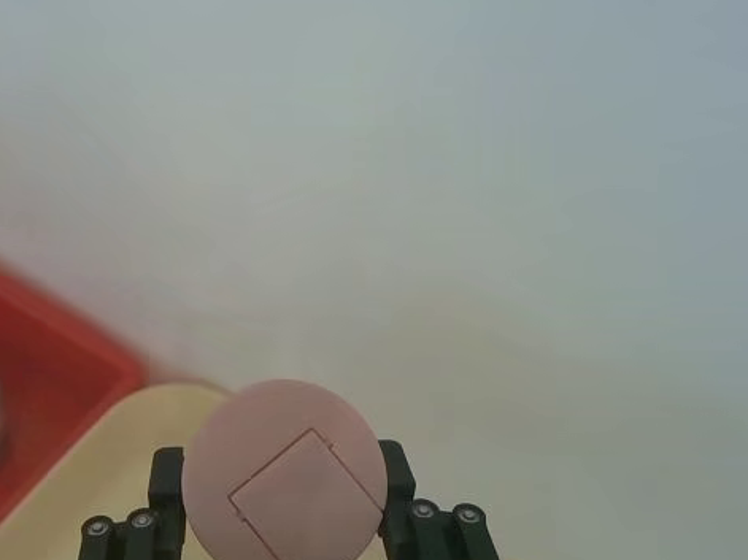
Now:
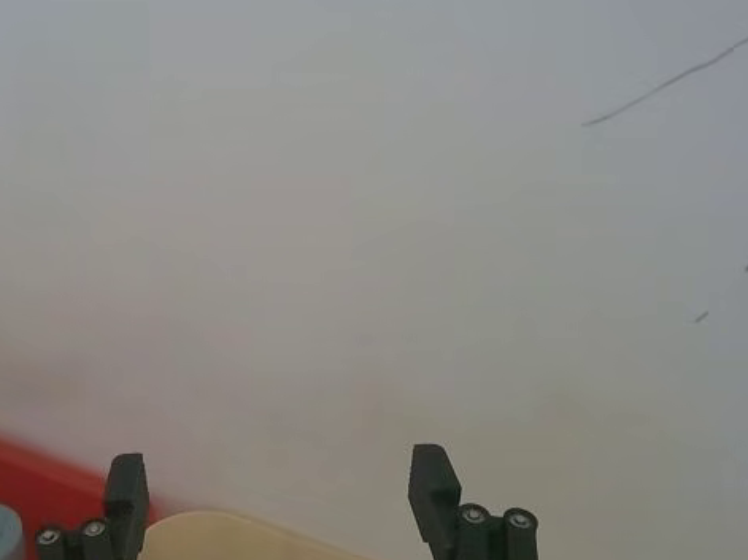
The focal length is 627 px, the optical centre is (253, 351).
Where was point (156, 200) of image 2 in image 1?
[168, 15]
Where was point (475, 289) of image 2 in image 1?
[564, 224]
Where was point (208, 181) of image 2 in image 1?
[237, 0]
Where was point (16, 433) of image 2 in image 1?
[9, 258]
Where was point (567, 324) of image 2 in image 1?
[673, 296]
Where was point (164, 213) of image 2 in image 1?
[177, 34]
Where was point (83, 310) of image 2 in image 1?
[78, 138]
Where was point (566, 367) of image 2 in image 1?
[651, 344]
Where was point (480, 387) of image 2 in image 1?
[533, 338]
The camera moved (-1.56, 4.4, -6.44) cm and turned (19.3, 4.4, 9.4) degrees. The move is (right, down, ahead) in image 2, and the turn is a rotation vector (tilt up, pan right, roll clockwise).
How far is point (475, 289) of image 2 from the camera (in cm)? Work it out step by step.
Match in image 1: (564, 224)
Lens distortion: small
Corrected for the turn = (564, 224) rotated by (-19.3, -4.4, -9.4) degrees = (493, 395)
Disparity in y = 395 - 289 = 106 px
Pixels from centre = 395 - 351 = 44 px
Depth = (focal length * move down - pixels from centre * move ahead) / disparity = (627 * 4.4 - 44 * (-6.44)) / 106 = (2758.8 - (-283.36)) / 106 = 3042.16 / 106 = 28.7 cm
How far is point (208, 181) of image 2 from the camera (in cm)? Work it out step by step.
Match in image 1: (237, 0)
Lens distortion: small
Corrected for the turn = (237, 0) rotated by (-19.3, -4.4, -9.4) degrees = (158, 249)
Disparity in y = 249 - 181 = 68 px
Pixels from centre = 249 - 351 = -102 px
Depth = (focal length * move down - pixels from centre * move ahead) / disparity = (627 * 4.4 - (-102) * (-6.44)) / 68 = (2758.8 - 656.88) / 68 = 2101.92 / 68 = 30.9 cm
